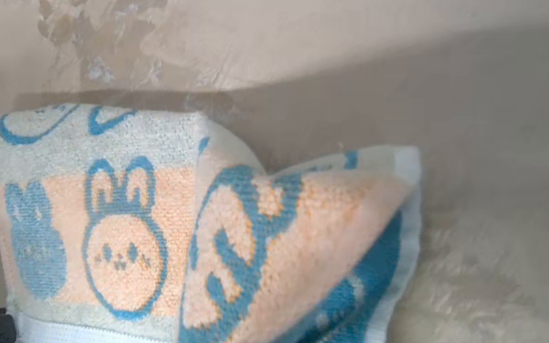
[request] The spot at pixel <93, 116> vs the spot at pixel <451, 277>: how much deeper into the scene is the first?
A: 4.8 centimetres B: 0.5 centimetres C: 1.1 centimetres D: 2.3 centimetres
[reply] A
[request] The spot at pixel <384, 12> vs the spot at pixel <530, 235>: how much deeper into the scene is the first?
A: 1.5 centimetres B: 6.3 centimetres C: 3.0 centimetres D: 0.7 centimetres
[reply] C
[request] The spot at pixel <530, 71> is less than 33 centimetres from camera, true?
A: Yes B: No
[reply] A
[request] How much is the distance from the spot at pixel <451, 277> to the spot at pixel <93, 116>?
A: 17.3 centimetres B: 35.2 centimetres C: 24.7 centimetres
[reply] A
[request] What's the depth to the spot at pixel <415, 106>?
A: 41.4 centimetres B: 18.9 centimetres
[reply] B
[request] Measure how far the spot at pixel <530, 235> and the spot at pixel <530, 71> are from each other.
A: 1.4 centimetres B: 3.4 centimetres C: 2.2 centimetres D: 5.4 centimetres
[reply] D
